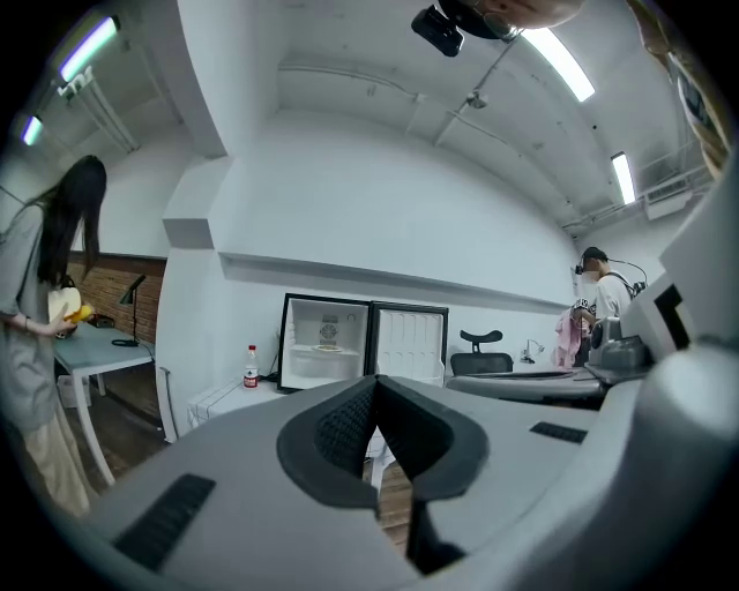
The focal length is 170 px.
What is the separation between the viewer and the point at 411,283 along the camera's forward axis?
1.302 m

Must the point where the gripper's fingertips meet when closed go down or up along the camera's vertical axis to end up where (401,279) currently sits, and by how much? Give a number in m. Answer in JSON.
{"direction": "up", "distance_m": 0.160}

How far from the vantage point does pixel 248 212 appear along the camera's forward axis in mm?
925

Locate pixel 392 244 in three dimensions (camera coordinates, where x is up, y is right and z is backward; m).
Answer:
(0.339, 0.139, -1.148)

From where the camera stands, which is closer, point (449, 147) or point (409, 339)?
point (409, 339)

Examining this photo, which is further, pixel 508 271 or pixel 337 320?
pixel 508 271

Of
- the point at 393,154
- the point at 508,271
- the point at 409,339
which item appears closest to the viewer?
the point at 409,339

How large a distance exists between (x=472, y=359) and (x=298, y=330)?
1.168 m

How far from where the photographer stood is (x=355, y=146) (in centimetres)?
120.9

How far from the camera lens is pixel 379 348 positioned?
0.743 m

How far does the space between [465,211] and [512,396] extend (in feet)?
5.776

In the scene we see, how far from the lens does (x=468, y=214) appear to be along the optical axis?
141.3 centimetres

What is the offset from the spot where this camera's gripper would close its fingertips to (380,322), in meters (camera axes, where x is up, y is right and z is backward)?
(-0.073, 0.032, -0.651)

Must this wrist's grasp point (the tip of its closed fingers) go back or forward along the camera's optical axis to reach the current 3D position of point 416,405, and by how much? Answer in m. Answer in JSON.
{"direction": "back", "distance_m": 0.043}

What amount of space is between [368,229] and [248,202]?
82.9 cm

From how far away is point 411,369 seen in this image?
76.4 centimetres

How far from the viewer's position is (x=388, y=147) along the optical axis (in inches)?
51.29

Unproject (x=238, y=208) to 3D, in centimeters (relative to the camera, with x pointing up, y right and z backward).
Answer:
(56.2, -86.7, -90.7)

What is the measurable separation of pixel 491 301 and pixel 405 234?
1090 mm

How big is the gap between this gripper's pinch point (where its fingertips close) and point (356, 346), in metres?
0.899

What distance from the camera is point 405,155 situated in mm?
1336

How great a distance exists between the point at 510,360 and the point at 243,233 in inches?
82.41

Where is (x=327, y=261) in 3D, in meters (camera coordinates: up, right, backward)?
(0.198, -0.266, -1.024)

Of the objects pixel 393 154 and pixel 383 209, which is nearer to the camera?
pixel 383 209

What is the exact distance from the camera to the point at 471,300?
1.431 m

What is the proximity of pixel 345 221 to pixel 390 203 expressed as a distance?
14.97 inches

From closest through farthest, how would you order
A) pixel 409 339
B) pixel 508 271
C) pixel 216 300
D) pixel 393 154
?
pixel 409 339 < pixel 216 300 < pixel 393 154 < pixel 508 271
